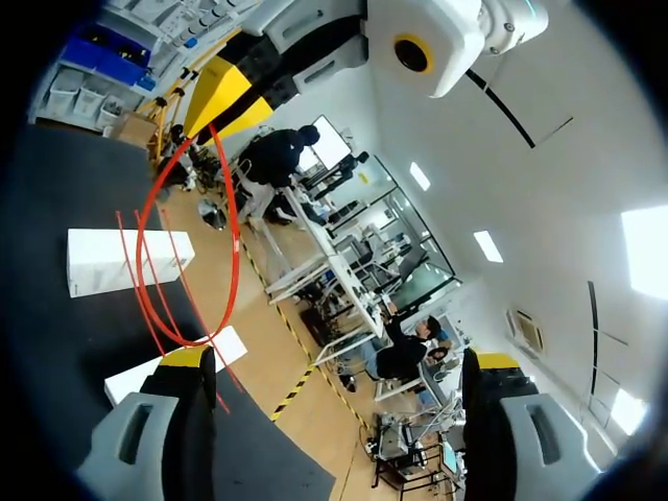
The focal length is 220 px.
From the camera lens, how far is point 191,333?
379mm

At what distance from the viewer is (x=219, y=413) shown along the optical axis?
0.31 meters

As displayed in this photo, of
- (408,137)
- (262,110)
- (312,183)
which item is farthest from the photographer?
(408,137)

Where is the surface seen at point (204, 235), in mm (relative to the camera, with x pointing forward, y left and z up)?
(1646, 1174, 174)

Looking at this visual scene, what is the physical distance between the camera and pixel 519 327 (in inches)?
115.52

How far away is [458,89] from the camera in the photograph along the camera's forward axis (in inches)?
55.48

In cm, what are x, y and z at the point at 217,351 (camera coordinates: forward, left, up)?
(30.6, 20.6, -16.2)

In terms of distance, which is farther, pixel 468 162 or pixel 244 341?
pixel 468 162

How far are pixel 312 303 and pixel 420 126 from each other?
9.786 ft

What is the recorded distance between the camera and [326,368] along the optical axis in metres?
2.09

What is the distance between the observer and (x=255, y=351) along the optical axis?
1.45 metres

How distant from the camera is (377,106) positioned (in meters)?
3.66

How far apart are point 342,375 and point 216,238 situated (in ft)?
6.44

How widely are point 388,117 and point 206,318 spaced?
4.27 metres

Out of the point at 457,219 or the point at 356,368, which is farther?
the point at 457,219

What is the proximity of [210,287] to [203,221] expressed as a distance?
27.11 inches

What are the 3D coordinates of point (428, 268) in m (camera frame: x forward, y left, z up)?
(5.767, -2.462, -0.369)

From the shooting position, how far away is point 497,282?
3.30m

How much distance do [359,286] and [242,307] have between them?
1074 mm

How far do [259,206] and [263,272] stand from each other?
2.292 ft

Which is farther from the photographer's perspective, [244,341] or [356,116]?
[356,116]

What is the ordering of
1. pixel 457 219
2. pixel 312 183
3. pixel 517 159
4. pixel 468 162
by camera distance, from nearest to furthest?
pixel 517 159, pixel 468 162, pixel 312 183, pixel 457 219

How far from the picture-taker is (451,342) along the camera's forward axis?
3812 mm
